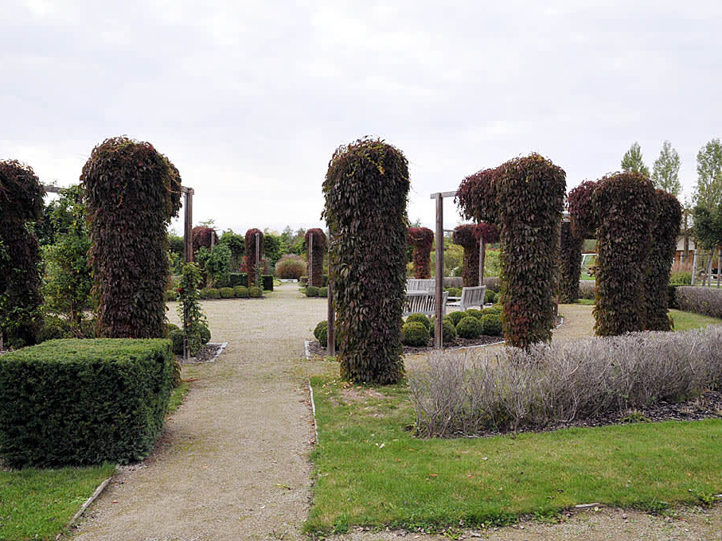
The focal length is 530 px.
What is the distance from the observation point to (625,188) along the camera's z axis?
798cm

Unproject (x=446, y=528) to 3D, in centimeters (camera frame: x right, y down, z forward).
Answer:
(48, 144, 297)

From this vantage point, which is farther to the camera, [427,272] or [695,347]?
[427,272]

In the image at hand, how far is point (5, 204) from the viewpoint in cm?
757

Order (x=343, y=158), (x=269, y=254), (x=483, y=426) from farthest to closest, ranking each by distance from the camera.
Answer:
(x=269, y=254)
(x=343, y=158)
(x=483, y=426)

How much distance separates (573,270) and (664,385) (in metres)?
13.6

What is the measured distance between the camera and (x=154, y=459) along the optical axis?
415cm

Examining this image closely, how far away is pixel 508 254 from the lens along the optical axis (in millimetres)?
7195

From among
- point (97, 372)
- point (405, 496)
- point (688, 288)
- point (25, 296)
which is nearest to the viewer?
point (405, 496)

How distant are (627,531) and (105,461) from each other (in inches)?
138

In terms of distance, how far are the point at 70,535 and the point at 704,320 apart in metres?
14.4

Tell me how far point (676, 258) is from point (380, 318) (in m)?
33.3

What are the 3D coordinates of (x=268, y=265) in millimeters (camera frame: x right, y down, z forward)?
(-4951, -279, 28675)

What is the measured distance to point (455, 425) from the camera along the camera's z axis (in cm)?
462

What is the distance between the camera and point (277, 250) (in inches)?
1163

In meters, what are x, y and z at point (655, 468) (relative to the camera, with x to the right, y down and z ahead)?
(2.04, 1.37, 3.66)

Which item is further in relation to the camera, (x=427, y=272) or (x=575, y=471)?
(x=427, y=272)

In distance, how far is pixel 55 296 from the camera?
8124mm

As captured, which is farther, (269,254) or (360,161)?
(269,254)

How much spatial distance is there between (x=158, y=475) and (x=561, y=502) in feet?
8.93

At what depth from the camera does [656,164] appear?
119 feet

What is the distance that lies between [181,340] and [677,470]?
7378mm

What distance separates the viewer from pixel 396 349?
6808mm
